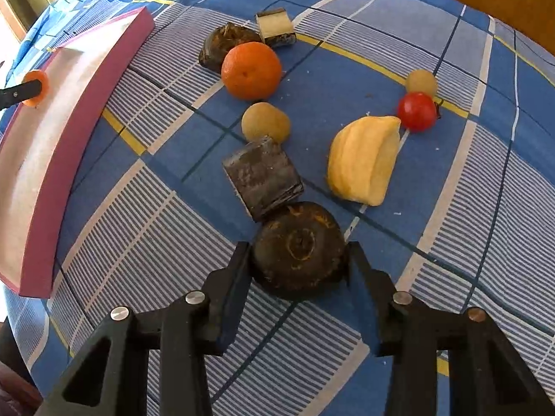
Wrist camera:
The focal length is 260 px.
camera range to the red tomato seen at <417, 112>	14.3 cm
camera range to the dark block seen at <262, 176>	11.2 cm
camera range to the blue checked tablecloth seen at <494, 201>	13.0 cm
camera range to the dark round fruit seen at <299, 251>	10.5 cm
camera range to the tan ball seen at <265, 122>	13.9 cm
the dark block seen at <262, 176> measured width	2.7 cm
